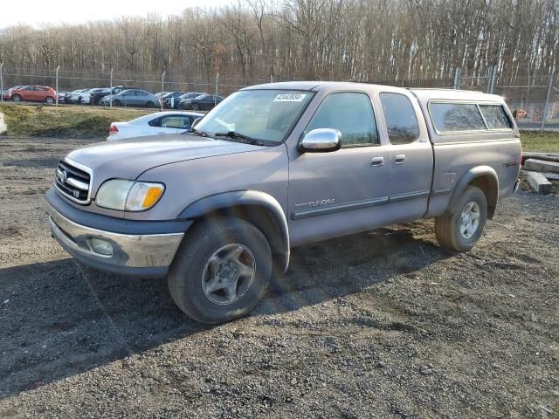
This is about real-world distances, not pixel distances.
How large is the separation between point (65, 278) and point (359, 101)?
130 inches

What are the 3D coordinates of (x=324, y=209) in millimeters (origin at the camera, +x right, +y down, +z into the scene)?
(405, 4, 4191)

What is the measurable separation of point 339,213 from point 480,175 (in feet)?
7.74

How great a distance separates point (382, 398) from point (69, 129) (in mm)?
19874

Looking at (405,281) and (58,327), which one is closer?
(58,327)

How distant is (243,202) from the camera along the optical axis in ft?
11.7

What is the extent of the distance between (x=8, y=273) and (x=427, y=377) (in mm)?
3906

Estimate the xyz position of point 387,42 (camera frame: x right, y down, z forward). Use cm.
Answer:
(1000, -1550, 4312)

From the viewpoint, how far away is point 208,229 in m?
3.47

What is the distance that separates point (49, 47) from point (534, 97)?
55322 millimetres

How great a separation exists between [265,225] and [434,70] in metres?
36.5

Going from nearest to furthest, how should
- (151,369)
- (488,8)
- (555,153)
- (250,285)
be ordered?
1. (151,369)
2. (250,285)
3. (555,153)
4. (488,8)

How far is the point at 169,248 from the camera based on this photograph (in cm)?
329

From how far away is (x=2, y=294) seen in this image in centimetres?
405

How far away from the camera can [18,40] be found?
5766cm

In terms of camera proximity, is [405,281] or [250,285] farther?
[405,281]

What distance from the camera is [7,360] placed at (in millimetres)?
3117

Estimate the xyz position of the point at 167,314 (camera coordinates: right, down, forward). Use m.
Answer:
(-0.93, 0.87, 3.84)

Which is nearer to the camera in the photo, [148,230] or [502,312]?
[148,230]

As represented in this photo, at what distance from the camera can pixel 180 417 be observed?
2643mm

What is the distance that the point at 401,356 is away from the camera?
3377mm

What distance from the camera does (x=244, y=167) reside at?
363 centimetres

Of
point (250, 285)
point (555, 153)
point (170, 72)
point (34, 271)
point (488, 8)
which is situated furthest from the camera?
point (170, 72)
